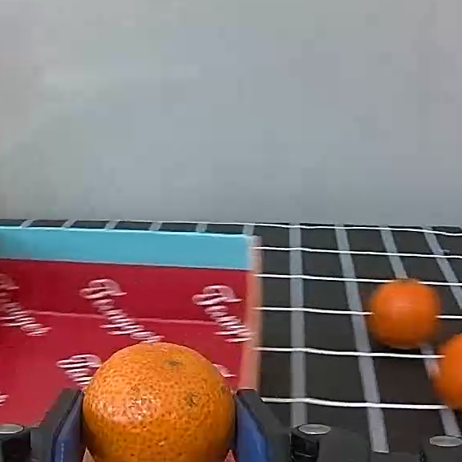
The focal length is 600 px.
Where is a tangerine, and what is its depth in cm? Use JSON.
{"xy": [158, 413], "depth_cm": 12.0}
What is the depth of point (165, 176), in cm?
55.3
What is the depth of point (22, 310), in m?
0.382
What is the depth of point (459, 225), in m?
0.521
